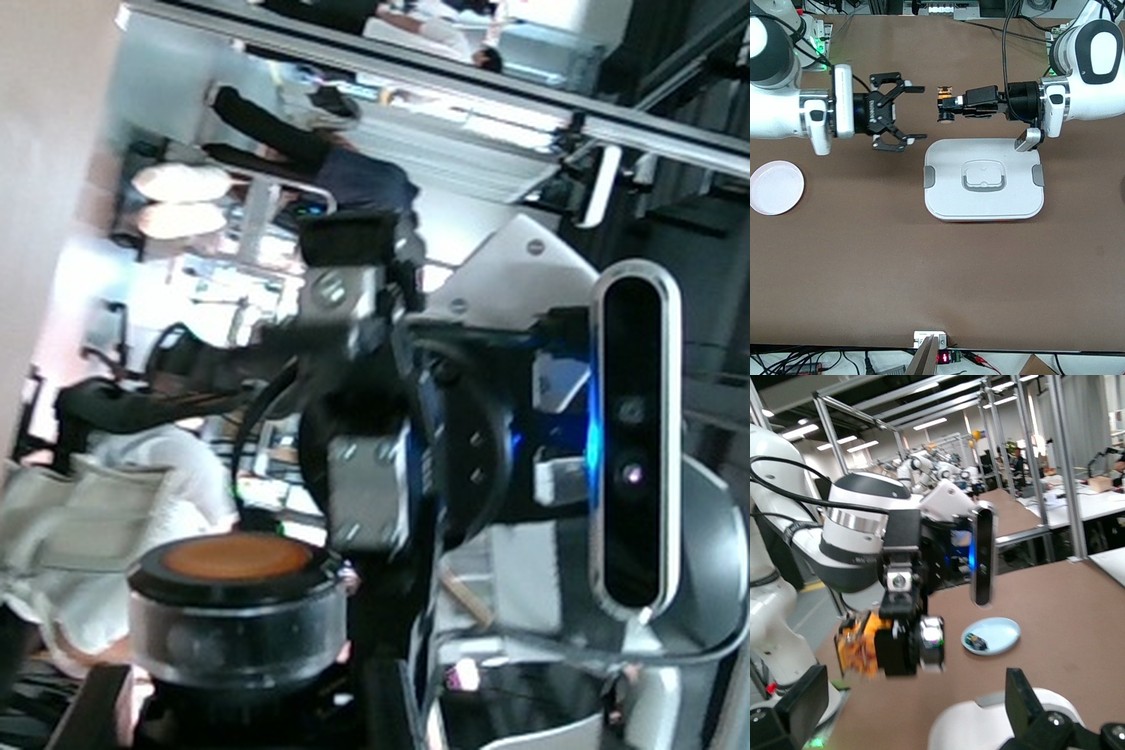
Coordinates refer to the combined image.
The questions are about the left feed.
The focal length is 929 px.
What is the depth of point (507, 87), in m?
1.308
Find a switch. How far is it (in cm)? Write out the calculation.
Position in the image: (235, 652)
Endpoints: (130, 611), (344, 611)
Size in the image = 344 - 130 = 214 px
Real size ~ 3.6 cm
Depth = focal length * real size / size in the image = 929 * 3.6 / 214 = 15.6 cm
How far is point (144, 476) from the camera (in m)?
2.580
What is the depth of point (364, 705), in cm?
14.6
